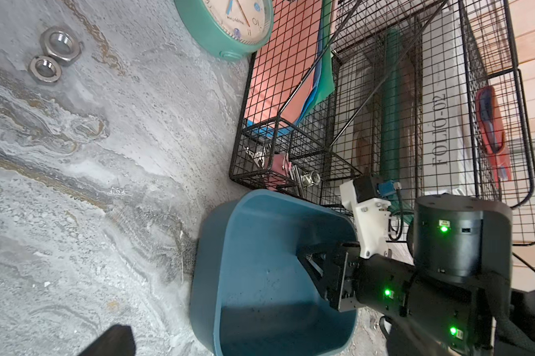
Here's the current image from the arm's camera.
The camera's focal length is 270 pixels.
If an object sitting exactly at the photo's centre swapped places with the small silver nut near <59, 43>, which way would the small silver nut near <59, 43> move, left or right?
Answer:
right
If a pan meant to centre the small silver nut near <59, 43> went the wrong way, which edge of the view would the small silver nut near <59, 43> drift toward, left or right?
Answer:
left
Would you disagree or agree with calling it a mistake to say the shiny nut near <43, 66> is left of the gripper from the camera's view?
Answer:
disagree
